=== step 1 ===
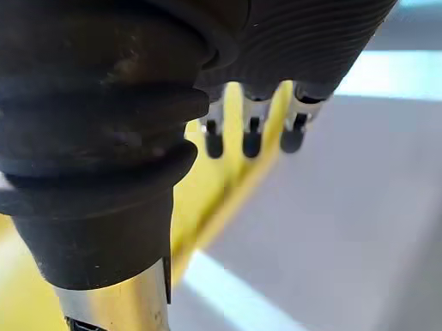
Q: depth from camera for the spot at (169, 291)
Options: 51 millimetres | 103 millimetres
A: 103 millimetres
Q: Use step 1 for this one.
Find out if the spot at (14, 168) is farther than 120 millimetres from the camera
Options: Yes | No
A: No
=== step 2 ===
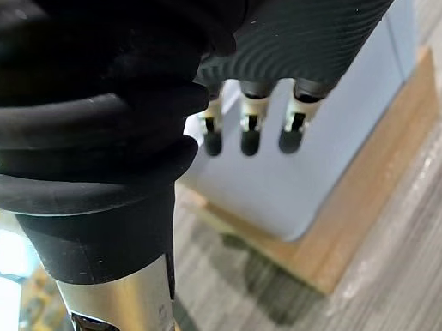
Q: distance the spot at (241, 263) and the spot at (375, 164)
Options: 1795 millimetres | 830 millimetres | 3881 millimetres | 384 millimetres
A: 384 millimetres
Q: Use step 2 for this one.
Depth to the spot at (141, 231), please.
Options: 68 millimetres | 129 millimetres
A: 68 millimetres
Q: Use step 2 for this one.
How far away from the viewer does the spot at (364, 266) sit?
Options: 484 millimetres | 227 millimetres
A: 484 millimetres
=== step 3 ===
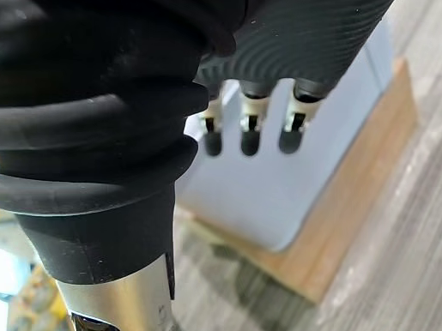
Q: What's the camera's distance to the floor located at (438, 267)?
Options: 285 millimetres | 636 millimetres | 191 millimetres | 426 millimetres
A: 426 millimetres
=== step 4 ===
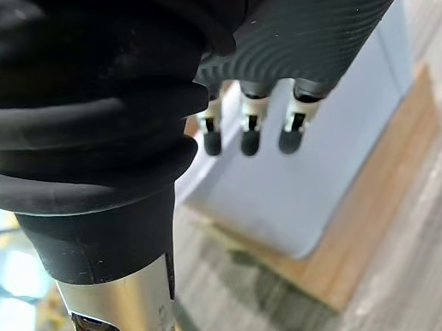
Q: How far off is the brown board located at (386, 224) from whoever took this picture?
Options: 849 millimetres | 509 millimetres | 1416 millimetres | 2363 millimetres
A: 509 millimetres
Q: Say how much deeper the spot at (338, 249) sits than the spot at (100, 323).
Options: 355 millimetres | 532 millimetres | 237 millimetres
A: 355 millimetres
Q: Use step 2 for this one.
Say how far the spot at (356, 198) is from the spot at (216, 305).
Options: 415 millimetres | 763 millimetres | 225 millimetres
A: 415 millimetres
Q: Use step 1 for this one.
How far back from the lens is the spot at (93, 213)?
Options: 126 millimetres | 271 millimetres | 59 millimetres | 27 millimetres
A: 59 millimetres
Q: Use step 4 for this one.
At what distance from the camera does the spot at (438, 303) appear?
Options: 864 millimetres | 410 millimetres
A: 410 millimetres
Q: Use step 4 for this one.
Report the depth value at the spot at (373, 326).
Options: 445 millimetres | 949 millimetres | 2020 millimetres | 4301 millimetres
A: 445 millimetres
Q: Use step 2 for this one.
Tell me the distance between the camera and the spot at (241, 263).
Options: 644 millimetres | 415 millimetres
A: 644 millimetres
